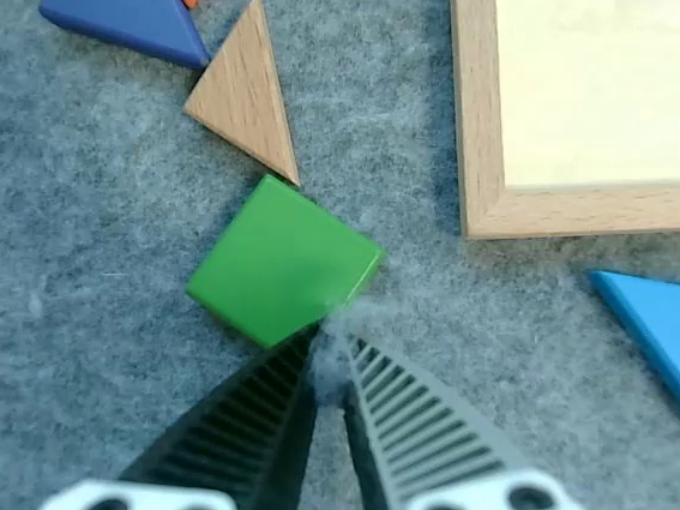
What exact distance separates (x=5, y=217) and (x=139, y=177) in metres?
0.038

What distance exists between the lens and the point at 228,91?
0.444 ft

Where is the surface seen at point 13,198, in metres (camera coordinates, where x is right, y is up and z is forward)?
(-0.087, 0.015, 0.147)

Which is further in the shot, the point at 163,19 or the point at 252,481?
the point at 163,19

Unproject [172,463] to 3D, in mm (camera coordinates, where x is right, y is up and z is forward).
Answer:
(-26, -32, 84)

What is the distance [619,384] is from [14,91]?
17.4 cm

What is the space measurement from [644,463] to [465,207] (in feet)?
0.244

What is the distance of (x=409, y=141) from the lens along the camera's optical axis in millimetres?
139

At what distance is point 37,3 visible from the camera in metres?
0.151

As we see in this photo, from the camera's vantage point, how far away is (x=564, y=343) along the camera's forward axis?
0.432 feet

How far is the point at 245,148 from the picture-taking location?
13.5 centimetres

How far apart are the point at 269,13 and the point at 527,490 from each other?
0.128 metres

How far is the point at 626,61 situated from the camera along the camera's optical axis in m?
0.134

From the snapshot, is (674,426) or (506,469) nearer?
(506,469)

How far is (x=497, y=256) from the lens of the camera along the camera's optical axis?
135 mm

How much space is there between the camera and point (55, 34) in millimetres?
150

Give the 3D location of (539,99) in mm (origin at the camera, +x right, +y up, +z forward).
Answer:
(50, 39, 135)

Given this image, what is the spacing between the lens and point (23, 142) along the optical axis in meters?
0.148

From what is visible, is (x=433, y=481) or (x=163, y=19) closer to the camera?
(x=433, y=481)

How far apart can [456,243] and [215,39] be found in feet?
0.275

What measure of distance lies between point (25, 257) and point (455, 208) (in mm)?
113
